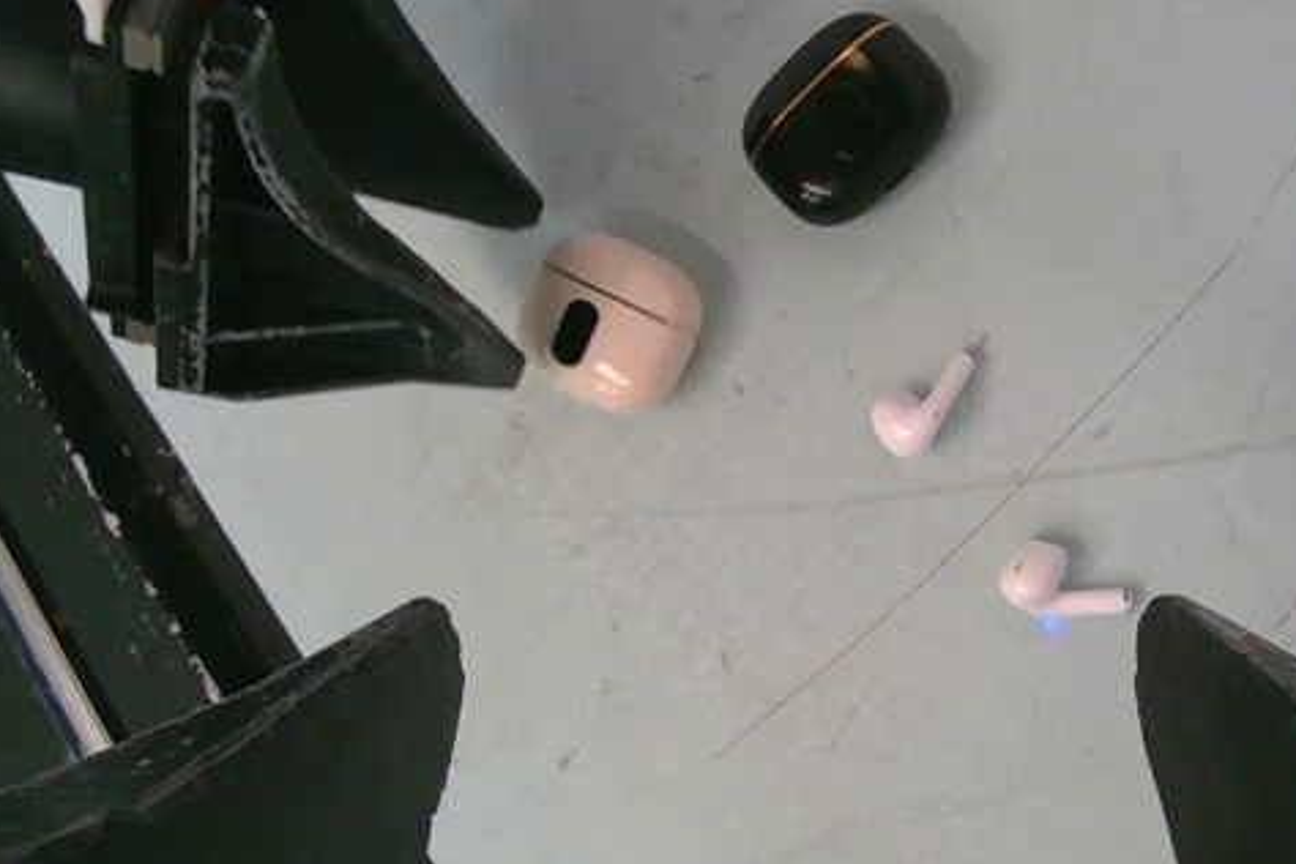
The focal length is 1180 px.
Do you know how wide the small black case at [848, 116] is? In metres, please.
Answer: Roughly 0.052 metres.
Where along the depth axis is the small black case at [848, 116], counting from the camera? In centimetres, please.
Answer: Roughly 30.2 centimetres.
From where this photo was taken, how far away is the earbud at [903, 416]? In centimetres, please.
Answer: Roughly 30.0 centimetres.
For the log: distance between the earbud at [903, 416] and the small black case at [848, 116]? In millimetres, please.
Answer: Roughly 78 millimetres.
